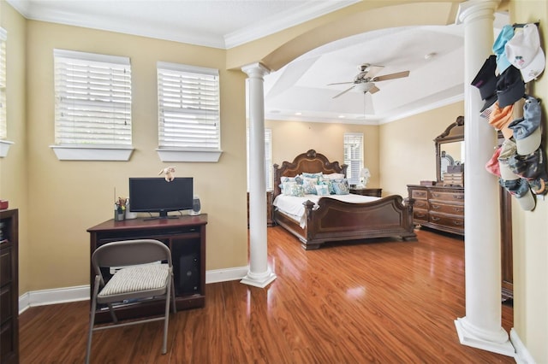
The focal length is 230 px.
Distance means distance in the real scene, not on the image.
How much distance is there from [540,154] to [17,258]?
293 centimetres

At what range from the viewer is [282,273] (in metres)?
2.79

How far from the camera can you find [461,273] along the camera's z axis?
2684 mm

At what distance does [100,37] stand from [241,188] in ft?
6.56

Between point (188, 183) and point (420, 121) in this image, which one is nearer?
point (188, 183)

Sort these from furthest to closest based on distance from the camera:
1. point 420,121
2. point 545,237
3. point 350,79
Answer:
1. point 420,121
2. point 350,79
3. point 545,237

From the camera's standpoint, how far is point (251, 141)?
256 cm

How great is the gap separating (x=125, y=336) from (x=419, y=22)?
3.41 m

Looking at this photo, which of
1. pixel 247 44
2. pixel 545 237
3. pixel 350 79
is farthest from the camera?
pixel 350 79

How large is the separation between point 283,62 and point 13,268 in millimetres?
2755

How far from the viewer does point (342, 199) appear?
467 cm

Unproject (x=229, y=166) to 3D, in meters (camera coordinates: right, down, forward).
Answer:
(-0.50, -0.18, 2.60)

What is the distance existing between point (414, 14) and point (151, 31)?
2.41 metres

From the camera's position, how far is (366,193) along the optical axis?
6098mm

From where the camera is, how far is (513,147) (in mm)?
1281

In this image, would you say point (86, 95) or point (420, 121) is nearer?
point (86, 95)

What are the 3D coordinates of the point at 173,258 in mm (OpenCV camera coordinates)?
(-928, 707, 2137)

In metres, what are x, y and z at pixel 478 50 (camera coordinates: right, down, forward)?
(1.38, -0.89, 1.57)

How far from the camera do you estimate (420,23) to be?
6.45 ft

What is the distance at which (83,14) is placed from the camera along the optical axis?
6.91 ft

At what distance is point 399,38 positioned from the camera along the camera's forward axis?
9.62 ft

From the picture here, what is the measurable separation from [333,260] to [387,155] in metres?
4.30
